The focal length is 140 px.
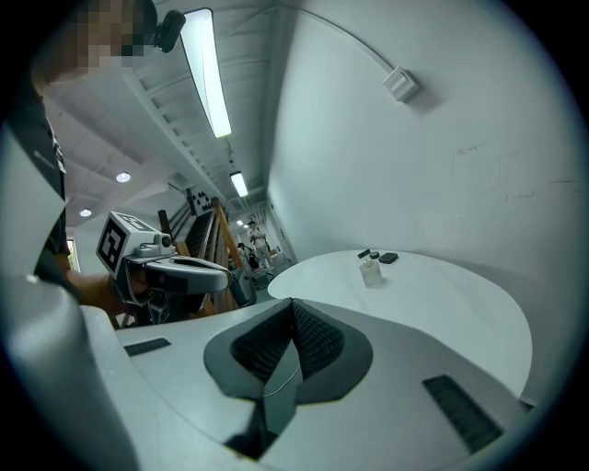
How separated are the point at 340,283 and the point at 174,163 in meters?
2.15

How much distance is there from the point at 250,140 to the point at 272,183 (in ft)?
2.86

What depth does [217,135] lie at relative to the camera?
1.15 m

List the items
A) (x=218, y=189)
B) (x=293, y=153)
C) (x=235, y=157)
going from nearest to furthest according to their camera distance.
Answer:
(x=293, y=153) → (x=235, y=157) → (x=218, y=189)

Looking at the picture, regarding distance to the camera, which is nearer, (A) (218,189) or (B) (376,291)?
(B) (376,291)

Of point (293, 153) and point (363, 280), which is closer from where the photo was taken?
point (363, 280)

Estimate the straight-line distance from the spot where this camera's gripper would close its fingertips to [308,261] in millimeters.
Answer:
1000

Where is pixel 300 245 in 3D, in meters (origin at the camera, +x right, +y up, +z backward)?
(0.096, -0.190, -2.439)

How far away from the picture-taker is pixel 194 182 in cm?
192.4

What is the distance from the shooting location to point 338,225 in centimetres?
104.7

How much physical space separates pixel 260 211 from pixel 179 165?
2957mm

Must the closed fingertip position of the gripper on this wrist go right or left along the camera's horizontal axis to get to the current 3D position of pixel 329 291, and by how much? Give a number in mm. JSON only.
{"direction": "right", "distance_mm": 149}

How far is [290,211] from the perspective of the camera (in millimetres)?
2180

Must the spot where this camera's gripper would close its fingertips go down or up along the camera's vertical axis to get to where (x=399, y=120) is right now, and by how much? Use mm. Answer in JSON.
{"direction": "up", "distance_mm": 446}

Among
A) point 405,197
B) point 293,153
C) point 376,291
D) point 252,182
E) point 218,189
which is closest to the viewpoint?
point 376,291

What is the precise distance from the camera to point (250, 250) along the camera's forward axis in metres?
4.24

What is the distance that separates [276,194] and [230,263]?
1762mm

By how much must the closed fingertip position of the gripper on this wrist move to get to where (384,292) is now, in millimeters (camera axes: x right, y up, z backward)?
(296, -134, -280)

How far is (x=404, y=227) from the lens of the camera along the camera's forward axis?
0.51 m

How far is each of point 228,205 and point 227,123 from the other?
116.76 inches

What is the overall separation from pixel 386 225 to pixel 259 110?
1.94 meters

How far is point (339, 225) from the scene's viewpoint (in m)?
1.03

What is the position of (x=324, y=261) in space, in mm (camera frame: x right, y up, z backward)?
(201, -187, -929)

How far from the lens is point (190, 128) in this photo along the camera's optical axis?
45.50 inches

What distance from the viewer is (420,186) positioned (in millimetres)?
382

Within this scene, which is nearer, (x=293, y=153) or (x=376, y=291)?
(x=376, y=291)

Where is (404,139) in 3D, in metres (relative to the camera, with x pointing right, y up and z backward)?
(0.383, 0.333, -0.355)
